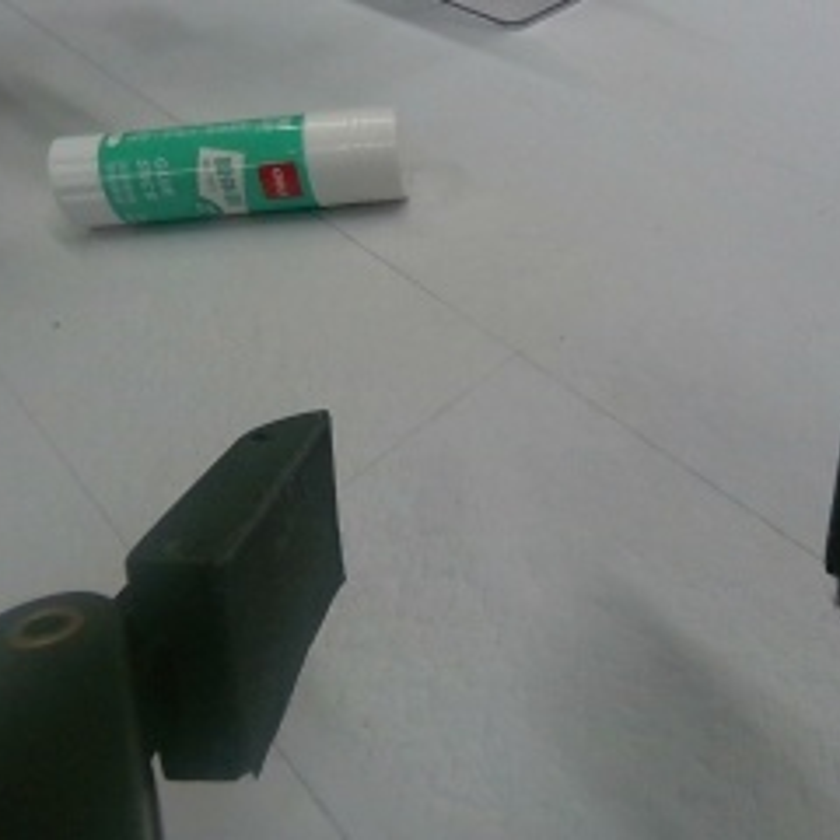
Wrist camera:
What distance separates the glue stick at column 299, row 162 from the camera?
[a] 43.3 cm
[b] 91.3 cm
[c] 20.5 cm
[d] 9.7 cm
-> [c] 20.5 cm
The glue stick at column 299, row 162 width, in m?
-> 0.024 m
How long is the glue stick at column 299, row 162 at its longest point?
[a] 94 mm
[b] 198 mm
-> [a] 94 mm
